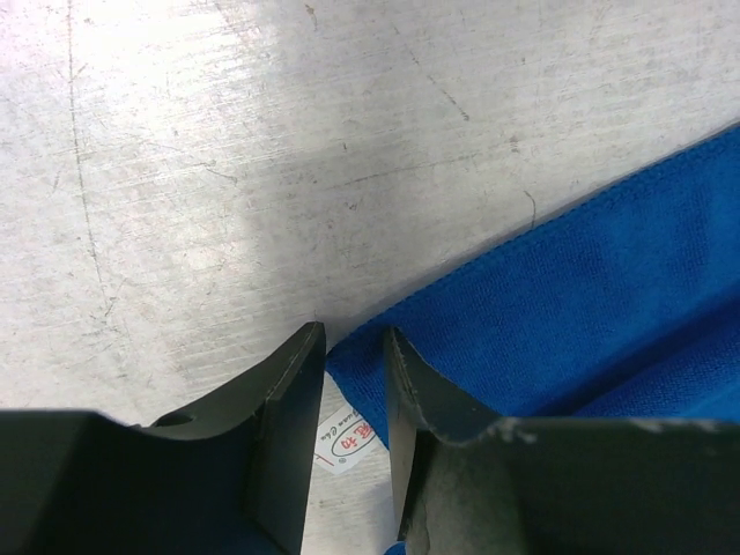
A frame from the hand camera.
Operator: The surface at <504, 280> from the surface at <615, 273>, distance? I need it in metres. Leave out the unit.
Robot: 0.038
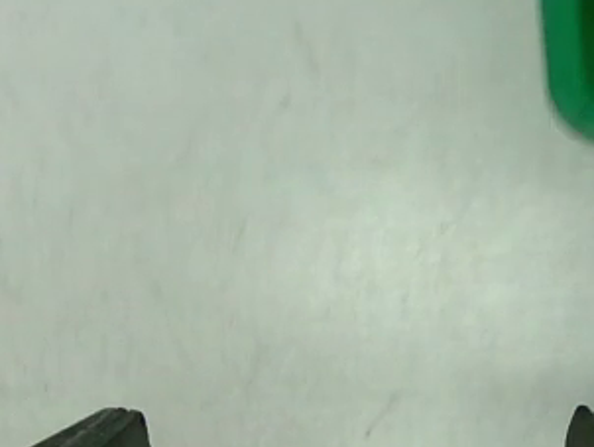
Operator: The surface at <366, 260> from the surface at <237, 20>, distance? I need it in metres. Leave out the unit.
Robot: 0.122
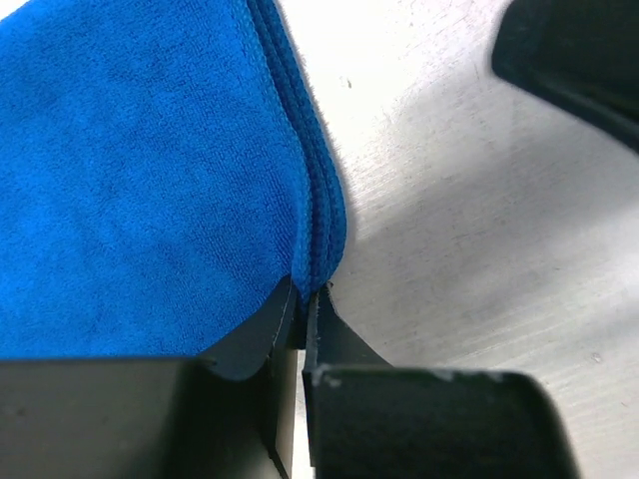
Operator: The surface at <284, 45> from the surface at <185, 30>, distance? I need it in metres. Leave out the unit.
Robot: 0.034
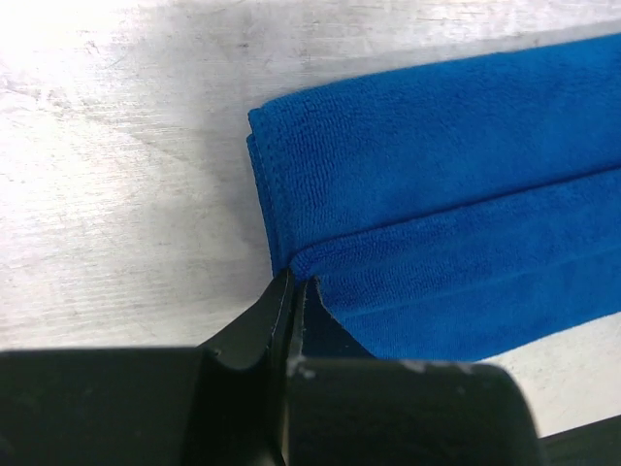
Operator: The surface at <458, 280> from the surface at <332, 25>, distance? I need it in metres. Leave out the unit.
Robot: 0.112
